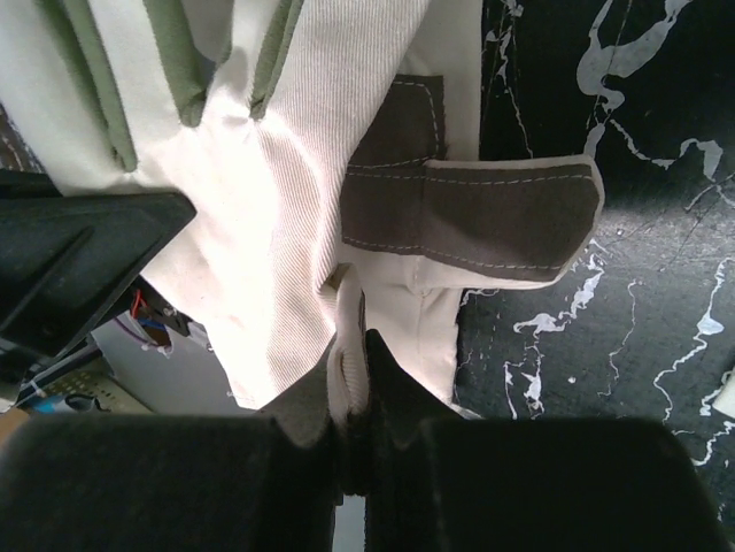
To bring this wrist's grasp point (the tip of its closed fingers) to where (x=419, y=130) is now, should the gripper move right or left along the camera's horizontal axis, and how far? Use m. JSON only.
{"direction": "right", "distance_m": 0.022}

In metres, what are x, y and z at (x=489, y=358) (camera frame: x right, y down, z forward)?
(0.060, 0.038, 0.221)

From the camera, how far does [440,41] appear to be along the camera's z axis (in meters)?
0.15

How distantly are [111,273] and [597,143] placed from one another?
18.3cm

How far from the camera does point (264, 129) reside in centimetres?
11.5

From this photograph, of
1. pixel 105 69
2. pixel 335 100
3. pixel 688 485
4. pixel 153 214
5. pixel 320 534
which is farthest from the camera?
pixel 153 214

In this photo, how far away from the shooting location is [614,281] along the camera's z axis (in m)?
0.16

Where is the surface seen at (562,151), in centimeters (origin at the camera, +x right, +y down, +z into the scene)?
(6.6, -4.4, 15.2)

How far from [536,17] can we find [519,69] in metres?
0.01

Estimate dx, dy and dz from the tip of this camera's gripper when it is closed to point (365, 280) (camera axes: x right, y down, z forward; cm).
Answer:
(0.1, -2.0, 7.5)

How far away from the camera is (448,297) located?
0.684 feet

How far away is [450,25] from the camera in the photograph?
0.15 metres

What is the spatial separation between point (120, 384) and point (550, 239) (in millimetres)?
813

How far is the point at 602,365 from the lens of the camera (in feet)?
0.60

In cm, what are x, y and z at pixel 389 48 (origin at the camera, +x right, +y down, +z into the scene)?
(0.5, -5.4, 10.4)

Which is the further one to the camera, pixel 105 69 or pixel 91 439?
pixel 105 69

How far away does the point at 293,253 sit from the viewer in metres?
0.13

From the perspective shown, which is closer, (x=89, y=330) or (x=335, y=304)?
(x=335, y=304)

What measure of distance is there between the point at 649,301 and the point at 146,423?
6.77 inches

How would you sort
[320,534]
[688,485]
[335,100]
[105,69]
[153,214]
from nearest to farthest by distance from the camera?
[688,485], [320,534], [335,100], [105,69], [153,214]

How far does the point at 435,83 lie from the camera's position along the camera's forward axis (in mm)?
161

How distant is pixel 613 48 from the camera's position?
129mm

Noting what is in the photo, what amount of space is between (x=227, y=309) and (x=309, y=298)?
71 millimetres

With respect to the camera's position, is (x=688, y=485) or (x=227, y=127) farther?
(x=227, y=127)

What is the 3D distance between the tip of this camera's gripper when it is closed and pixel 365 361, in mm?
39

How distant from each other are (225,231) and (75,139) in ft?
0.19

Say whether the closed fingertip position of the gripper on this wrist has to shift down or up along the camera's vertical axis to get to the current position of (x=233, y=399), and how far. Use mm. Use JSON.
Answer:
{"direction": "down", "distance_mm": 104}
